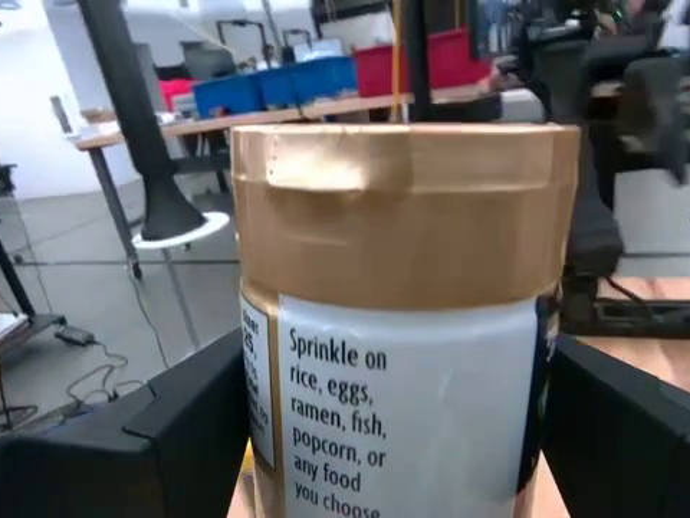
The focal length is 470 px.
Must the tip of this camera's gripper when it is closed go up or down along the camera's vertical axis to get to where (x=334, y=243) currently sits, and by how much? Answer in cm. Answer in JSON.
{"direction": "up", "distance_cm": 2.2}

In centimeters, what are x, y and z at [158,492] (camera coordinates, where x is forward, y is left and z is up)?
(6.0, 2.4, -3.0)

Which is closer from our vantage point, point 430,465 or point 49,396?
point 430,465

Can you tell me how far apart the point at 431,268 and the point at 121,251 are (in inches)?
165.73

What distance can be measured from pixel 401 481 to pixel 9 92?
6.488 metres

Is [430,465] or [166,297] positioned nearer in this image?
[430,465]

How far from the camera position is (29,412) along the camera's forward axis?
2045 millimetres

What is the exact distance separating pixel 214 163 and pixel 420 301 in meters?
3.534

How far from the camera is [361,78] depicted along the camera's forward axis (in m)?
2.148

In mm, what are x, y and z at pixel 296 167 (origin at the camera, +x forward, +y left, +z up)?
(61, 6, 12)

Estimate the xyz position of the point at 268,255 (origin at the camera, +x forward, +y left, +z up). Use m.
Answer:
(0.068, 0.011, 0.000)

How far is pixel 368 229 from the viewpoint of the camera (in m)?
0.060

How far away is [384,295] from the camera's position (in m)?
0.062

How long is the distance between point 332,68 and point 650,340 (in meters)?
2.048

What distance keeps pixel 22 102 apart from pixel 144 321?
4.021 meters

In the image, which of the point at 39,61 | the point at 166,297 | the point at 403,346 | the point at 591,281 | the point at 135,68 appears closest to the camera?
the point at 403,346

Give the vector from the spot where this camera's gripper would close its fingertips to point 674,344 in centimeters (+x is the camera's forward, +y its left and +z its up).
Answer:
(48.1, -41.5, -9.0)

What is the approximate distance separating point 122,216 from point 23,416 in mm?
1603

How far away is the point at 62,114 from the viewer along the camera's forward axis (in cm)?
530.1

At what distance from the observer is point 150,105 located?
178.8 centimetres

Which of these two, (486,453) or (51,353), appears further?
(51,353)

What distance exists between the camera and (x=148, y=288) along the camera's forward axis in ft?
10.312

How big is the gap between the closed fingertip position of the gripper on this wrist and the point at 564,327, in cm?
62.5

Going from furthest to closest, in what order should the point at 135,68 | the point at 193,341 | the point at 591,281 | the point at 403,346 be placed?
the point at 193,341 > the point at 135,68 > the point at 591,281 > the point at 403,346

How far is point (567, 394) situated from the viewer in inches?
3.21

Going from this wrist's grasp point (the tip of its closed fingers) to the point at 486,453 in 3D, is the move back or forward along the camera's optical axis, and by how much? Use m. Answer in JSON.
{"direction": "back", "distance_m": 0.040}

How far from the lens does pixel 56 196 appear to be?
5656 millimetres
